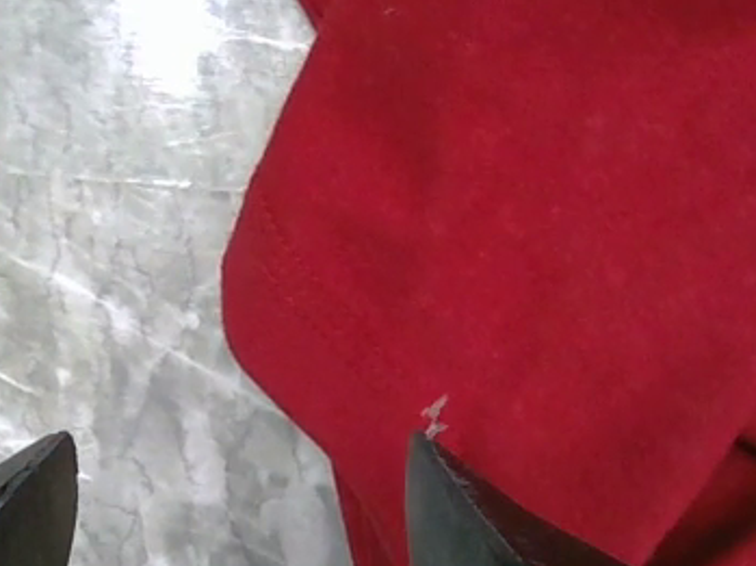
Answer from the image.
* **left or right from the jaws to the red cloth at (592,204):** Right.
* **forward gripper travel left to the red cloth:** 1.8 inches.
